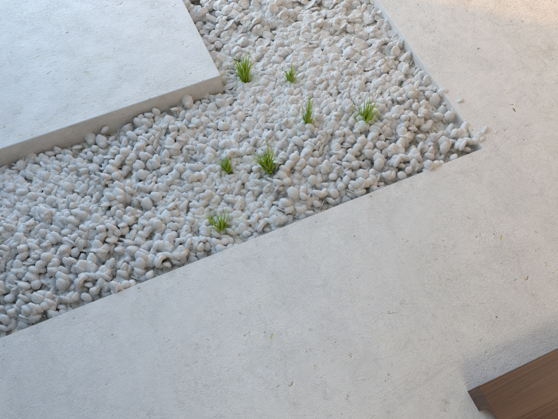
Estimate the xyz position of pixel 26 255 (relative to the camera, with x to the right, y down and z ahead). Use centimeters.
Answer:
(-90, 17, 184)

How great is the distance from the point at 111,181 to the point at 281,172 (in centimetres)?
66

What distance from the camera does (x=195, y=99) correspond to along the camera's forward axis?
2217mm

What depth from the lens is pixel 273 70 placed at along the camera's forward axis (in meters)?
2.26

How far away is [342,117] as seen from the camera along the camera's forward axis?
2142 mm

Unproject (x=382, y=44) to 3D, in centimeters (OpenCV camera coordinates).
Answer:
(46, -73, 237)

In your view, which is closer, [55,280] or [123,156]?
[55,280]

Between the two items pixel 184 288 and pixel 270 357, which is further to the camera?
pixel 184 288

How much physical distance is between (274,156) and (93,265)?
0.80 metres

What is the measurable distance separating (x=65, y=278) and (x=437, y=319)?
1296 millimetres

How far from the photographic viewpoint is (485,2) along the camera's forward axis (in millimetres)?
2452

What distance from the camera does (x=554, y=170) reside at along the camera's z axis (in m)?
2.03

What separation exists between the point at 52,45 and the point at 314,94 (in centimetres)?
112

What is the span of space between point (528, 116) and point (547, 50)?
387mm

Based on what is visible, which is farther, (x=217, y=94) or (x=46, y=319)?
(x=217, y=94)

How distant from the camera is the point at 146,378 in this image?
1.64 m

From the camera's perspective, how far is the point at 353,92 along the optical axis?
2227 millimetres

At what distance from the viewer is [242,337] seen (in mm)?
1707

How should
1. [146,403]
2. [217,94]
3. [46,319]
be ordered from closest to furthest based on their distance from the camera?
[146,403] < [46,319] < [217,94]

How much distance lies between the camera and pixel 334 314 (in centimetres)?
175

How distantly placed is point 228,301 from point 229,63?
108cm

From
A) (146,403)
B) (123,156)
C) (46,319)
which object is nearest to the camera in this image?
(146,403)

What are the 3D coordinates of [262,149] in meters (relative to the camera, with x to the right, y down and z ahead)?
(-0.07, -0.24, 2.08)
